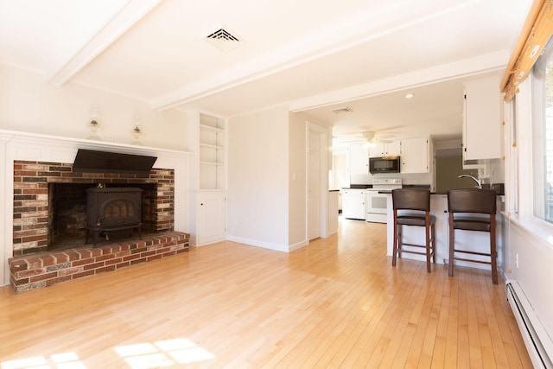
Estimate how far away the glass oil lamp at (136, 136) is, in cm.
381.2
